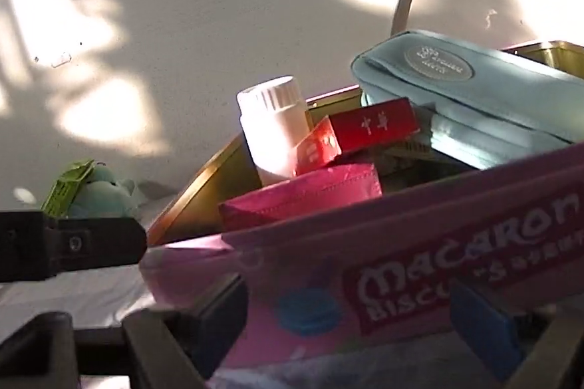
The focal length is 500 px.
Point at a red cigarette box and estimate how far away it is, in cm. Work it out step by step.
Pixel: (370, 125)
Edges: (345, 111), (359, 151)
Size in the image = √((359 - 345)² + (151 - 111)²) = 42 px
Real size ≈ 2.5 cm
Depth = focal length × real size / size in the image = 500 × 2.5 / 42 = 29.8 cm
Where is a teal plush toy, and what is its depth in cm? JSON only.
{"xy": [104, 195], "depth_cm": 48.2}
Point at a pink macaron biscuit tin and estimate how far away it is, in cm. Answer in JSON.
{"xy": [477, 245], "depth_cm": 19.2}
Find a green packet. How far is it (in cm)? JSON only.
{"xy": [64, 188], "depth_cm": 43.7}
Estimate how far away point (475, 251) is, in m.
0.193
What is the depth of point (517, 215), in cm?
18.7
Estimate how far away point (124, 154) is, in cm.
57.2
